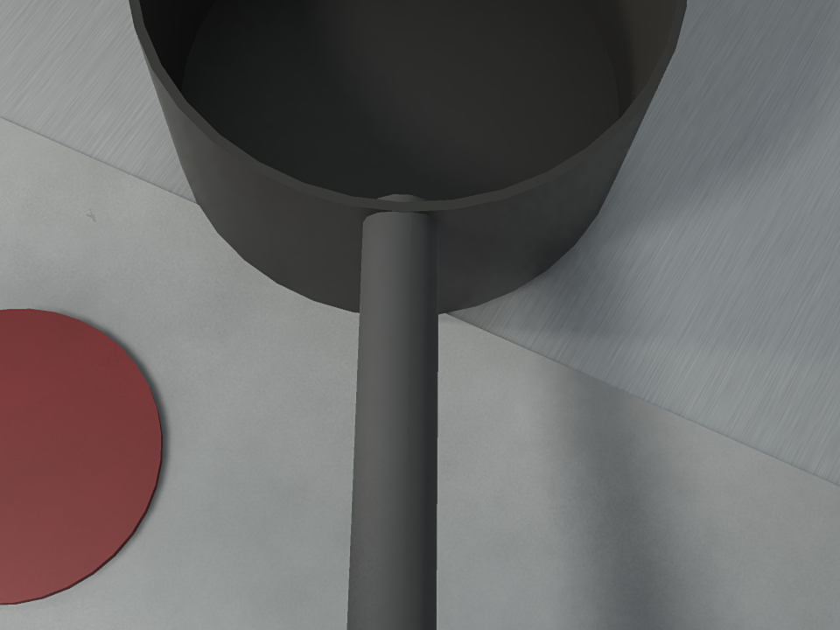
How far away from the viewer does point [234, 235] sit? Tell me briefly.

Point [234, 235] sits about 47.3 cm away.

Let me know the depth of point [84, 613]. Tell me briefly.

I'd estimate 44.7 cm.

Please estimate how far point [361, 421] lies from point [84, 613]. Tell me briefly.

Best guess: 13.9 cm.

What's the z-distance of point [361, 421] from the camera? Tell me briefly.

Looks like 36.7 cm.

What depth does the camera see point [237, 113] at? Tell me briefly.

About 50.5 cm from the camera.

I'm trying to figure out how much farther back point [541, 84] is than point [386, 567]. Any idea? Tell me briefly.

My estimate is 17.2 cm.

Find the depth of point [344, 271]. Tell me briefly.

Somewhere near 44.9 cm.

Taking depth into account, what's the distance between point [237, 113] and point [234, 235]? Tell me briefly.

About 5.6 cm, straight-line.

